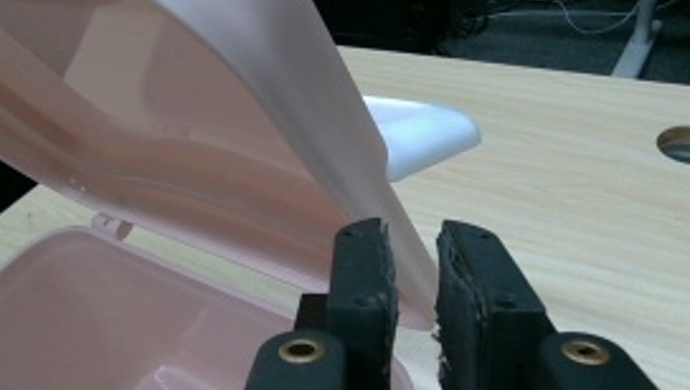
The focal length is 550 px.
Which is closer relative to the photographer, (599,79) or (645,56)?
(599,79)

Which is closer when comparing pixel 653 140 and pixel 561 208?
pixel 561 208

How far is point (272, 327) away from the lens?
226 millimetres

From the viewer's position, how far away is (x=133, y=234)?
46.7cm

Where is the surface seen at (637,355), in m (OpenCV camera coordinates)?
(0.167, 0.092, 0.302)

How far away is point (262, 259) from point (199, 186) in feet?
0.124

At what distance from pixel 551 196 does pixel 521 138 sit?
76mm

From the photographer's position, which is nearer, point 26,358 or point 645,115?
point 26,358

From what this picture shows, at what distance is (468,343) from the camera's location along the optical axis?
78mm

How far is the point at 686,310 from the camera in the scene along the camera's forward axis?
1.037 ft

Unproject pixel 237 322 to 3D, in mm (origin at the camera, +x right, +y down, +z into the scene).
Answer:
(-48, 57, 244)

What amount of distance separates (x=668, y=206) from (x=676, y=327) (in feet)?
0.343

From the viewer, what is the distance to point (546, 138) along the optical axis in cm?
46.0

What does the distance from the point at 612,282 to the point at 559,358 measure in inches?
12.35

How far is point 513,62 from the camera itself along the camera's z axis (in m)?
1.732

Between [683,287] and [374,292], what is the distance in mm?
326

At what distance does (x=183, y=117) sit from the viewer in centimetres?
19.1

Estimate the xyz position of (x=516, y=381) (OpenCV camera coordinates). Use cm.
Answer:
(2.4, 2.6, 7.3)

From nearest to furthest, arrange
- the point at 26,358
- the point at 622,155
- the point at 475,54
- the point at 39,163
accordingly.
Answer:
the point at 39,163 < the point at 26,358 < the point at 622,155 < the point at 475,54

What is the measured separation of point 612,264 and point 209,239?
0.866 feet

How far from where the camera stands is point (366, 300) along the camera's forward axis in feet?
0.250

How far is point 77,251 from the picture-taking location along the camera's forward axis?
0.940 feet

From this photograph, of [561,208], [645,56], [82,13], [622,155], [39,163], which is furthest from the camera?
[645,56]
